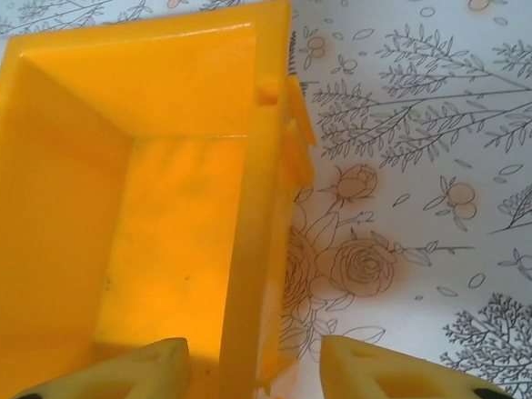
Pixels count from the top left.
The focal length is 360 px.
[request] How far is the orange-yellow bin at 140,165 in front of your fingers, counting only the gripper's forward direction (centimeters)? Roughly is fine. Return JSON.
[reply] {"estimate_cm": 13}
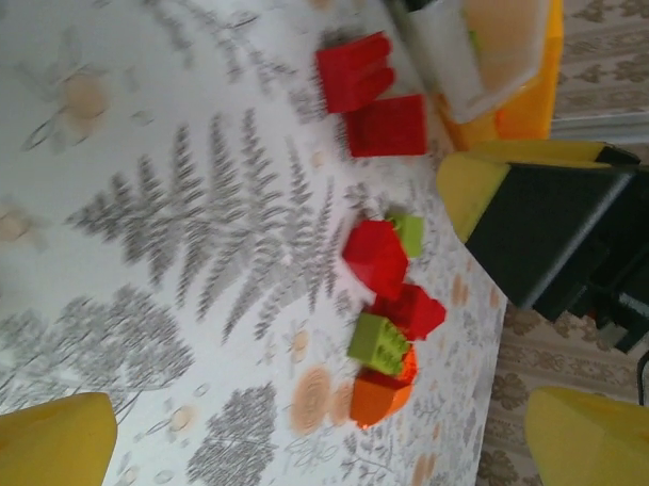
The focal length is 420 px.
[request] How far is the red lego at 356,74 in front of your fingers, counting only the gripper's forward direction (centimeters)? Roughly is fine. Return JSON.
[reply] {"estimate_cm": 17}
